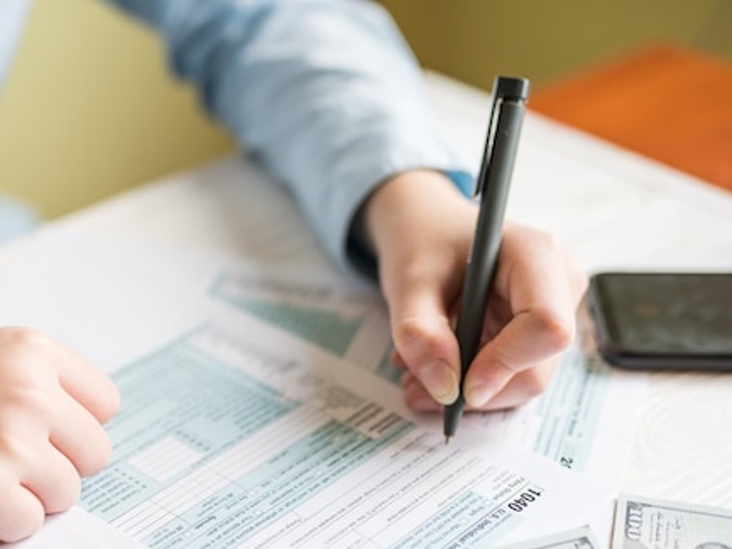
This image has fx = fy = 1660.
(1) How long is the black pen physically? Answer in a sentence.
Solution: The maximum extent of the black pen is roughly 0.129 m.
(2) The length of the pen clip is what? Answer in a sentence.
Solution: From one end to the other, the pen clip is roughly 0.043 m.
(3) What is the Euclidean distance between the white paper document at x=276, y=446 and the pen clip at x=499, y=97? Answer in a sentence.
Solution: The direct distance between the white paper document at x=276, y=446 and the pen clip at x=499, y=97 works out to 0.144 m.
(4) camera to the white paper document at x=276, y=446 distance pls
Answer in a sentence.
Solution: From the lens, the white paper document at x=276, y=446 is about 0.584 m away.
(5) How far away does the pen clip sit from the point where this was shot? Answer in a sentence.
Solution: From the lens, the pen clip is about 0.572 m away.
